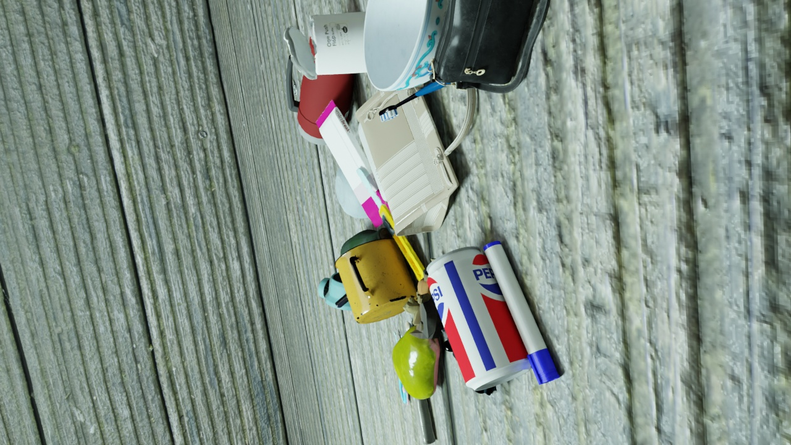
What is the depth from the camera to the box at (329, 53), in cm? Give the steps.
Opposite edges: (284, 39), (364, 39)
Real size parallel to the image plane ≈ 10.4 cm
Size in pixels = 364 - 284 = 80 px
Focal length ≈ 570 px
Distance = focal length · real size / size in pixels = 570 · 10.4 / 80 = 74.1 cm
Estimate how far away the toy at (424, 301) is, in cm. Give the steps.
Opposite edges: (424, 271), (431, 339)
Real size parallel to the image plane ≈ 8.5 cm
Size in pixels = √((431 - 424)² + (339 - 271)²) = 68 px
Distance = focal length · real size / size in pixels = 570 · 8.5 / 68 = 71.2 cm
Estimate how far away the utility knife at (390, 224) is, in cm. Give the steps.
Opposite edges: (358, 167), (423, 279)
Real size parallel to the image plane ≈ 18.3 cm
Size in pixels = √((423 - 358)² + (279 - 167)²) = 129 px
Distance = focal length · real size / size in pixels = 570 · 18.3 / 129 = 80.9 cm
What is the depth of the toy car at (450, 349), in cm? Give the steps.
Opposite edges: (442, 342), (493, 393)
Real size parallel to the image plane ≈ 8.2 cm
Size in pixels = √((493 - 442)² + (393 - 342)²) = 72 px
Distance = focal length · real size / size in pixels = 570 · 8.2 / 72 = 64.9 cm
